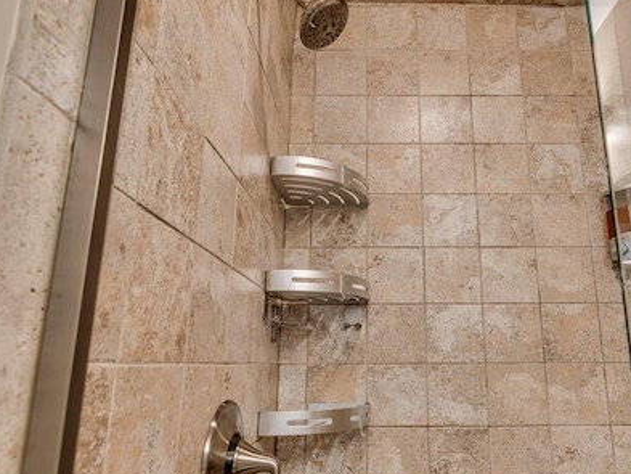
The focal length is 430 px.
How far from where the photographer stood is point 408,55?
1.45m

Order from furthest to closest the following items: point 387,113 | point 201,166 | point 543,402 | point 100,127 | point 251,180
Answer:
point 387,113
point 543,402
point 251,180
point 201,166
point 100,127

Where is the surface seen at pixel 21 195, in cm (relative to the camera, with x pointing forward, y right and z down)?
(33, -20, -3)

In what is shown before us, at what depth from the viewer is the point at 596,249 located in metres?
1.22

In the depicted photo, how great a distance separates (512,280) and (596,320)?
0.27 meters

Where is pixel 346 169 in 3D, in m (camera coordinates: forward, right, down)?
(1.17, 0.09, -0.18)

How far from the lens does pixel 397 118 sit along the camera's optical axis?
4.60 ft

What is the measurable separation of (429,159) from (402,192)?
14 centimetres

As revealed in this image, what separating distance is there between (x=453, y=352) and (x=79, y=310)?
106 centimetres

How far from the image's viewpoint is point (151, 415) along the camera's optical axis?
49 centimetres

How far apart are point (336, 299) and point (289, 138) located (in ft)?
1.85

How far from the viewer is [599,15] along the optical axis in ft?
2.26

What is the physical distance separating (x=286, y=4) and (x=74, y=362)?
1.29 metres

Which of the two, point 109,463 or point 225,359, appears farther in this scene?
point 225,359

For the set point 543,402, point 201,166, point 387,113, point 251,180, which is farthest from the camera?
point 387,113

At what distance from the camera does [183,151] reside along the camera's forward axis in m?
0.60

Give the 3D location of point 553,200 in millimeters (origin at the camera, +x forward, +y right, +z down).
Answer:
(1283, 753, -116)

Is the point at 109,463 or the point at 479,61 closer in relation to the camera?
the point at 109,463

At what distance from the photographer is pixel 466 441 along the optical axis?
1136 millimetres

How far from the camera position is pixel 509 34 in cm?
143

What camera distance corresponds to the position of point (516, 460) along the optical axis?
111 centimetres

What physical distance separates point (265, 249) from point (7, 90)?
0.79 metres

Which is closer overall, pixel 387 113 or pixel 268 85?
pixel 268 85
